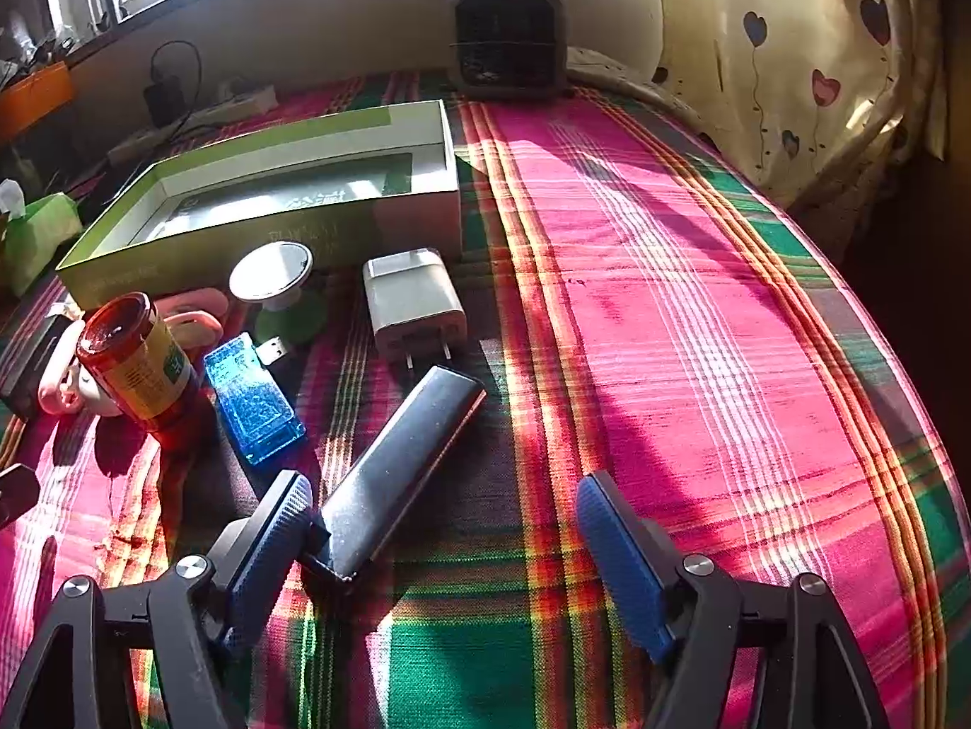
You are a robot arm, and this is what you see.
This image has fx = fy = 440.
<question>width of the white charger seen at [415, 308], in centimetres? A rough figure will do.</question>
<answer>3cm or so.</answer>
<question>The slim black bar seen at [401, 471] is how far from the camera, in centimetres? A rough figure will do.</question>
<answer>Estimated at 12cm.</answer>
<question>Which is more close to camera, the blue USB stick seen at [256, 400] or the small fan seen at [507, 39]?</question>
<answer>The blue USB stick is nearer.</answer>
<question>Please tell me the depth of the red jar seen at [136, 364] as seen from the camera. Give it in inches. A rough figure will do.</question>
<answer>About 4in from the camera.</answer>
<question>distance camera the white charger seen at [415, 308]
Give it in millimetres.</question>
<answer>Estimated at 151mm.</answer>
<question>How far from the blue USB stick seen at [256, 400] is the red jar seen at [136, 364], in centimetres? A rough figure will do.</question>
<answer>Roughly 4cm in a straight line.</answer>
